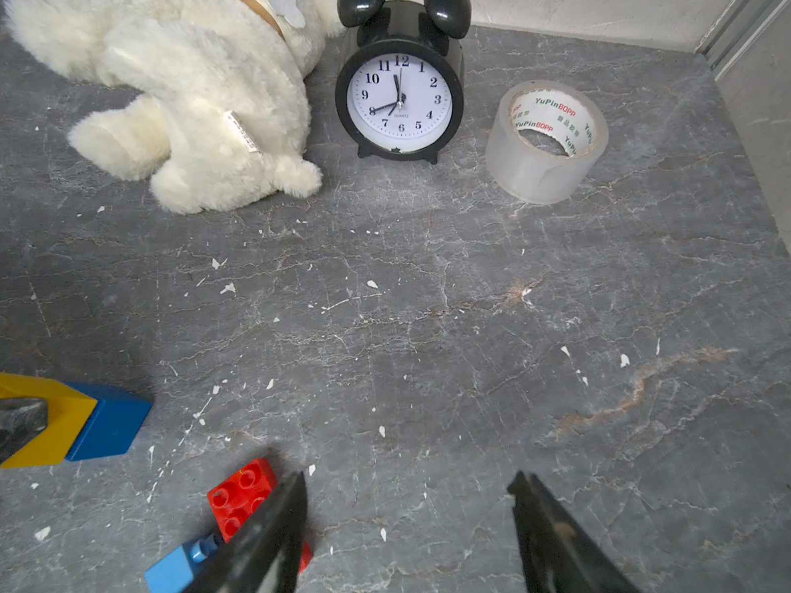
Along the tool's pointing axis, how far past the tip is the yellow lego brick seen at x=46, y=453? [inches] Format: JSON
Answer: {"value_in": 2}
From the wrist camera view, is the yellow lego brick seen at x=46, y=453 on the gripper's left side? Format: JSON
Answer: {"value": true}
